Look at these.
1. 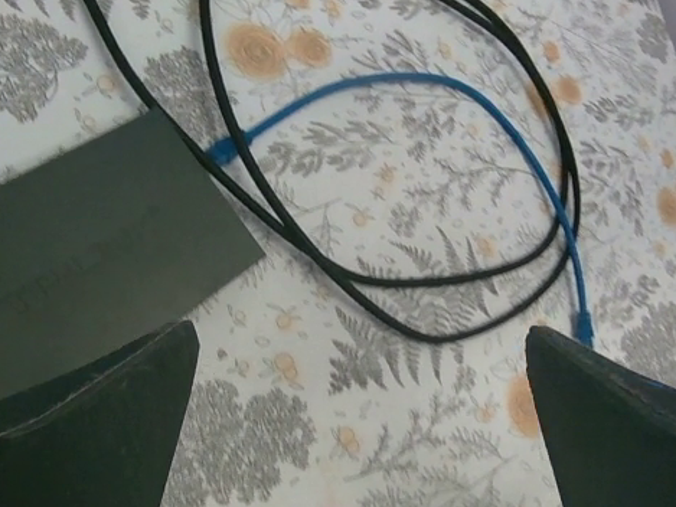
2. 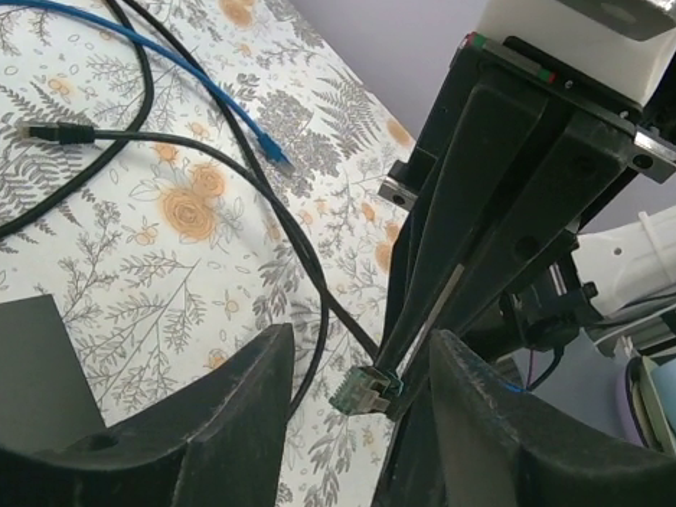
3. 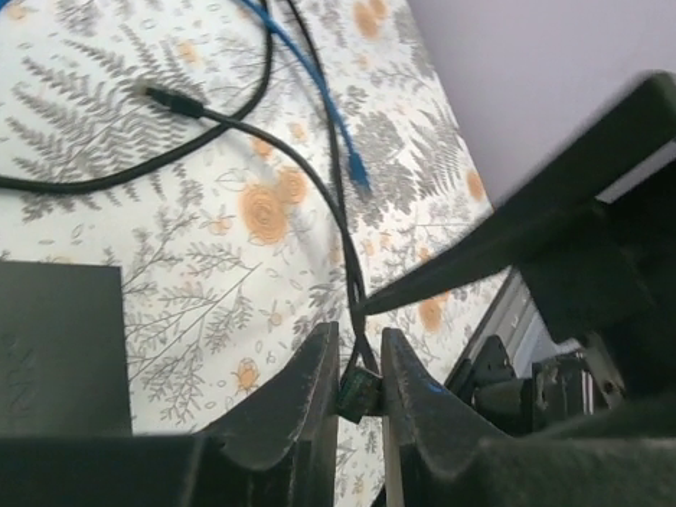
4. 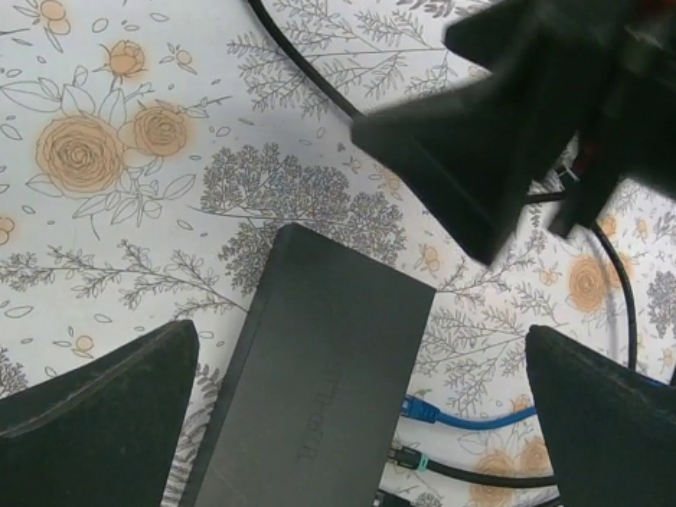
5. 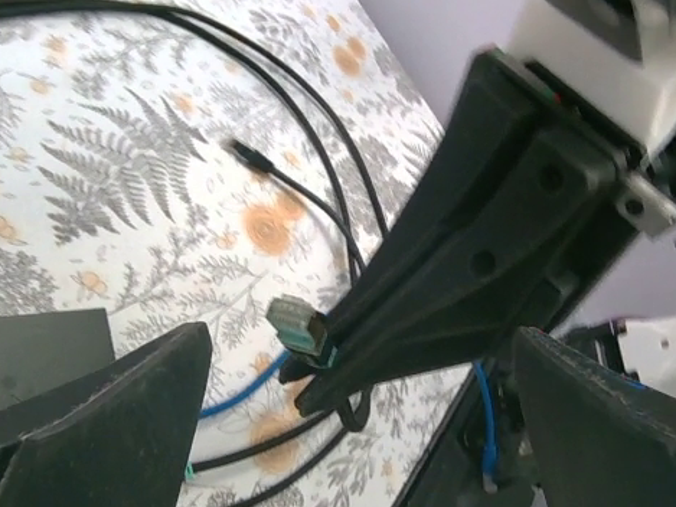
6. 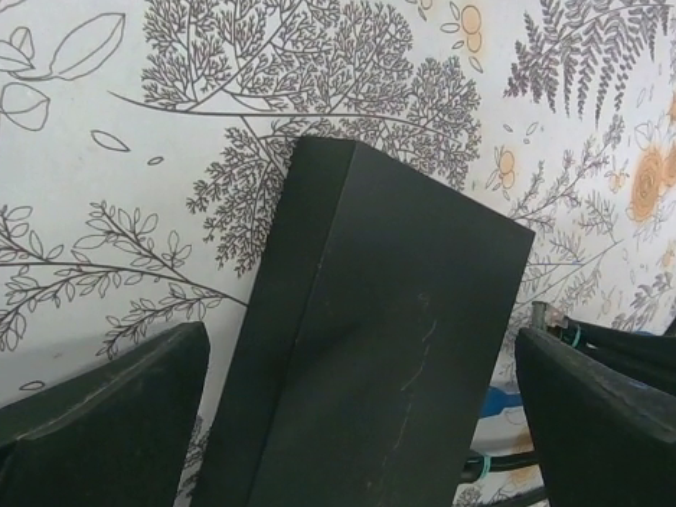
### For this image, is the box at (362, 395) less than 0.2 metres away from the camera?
Yep.

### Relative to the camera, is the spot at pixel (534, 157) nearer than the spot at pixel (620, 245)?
Yep.

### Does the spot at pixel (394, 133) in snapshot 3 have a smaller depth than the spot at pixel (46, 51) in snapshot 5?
Nope.

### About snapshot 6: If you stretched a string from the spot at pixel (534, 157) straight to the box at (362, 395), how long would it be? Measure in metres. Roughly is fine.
~0.14 metres.

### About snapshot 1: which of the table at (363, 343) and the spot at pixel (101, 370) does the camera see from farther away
The table at (363, 343).

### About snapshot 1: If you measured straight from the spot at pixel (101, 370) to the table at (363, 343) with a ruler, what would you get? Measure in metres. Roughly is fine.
~0.26 metres.

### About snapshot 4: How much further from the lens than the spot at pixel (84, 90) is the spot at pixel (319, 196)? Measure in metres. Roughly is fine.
~0.05 metres.

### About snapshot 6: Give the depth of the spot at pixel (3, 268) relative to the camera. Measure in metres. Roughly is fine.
~0.12 metres.

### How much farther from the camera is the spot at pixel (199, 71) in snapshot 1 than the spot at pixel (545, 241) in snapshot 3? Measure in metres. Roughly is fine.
0.15 metres.

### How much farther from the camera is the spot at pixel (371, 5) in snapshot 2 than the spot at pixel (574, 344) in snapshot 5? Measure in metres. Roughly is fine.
0.19 metres.

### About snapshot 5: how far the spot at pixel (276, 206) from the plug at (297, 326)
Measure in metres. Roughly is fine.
~0.33 metres.

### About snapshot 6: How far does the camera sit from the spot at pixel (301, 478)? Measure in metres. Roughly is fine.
~0.16 metres.

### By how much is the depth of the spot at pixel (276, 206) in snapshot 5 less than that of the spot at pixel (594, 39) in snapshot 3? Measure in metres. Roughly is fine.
0.13 metres.

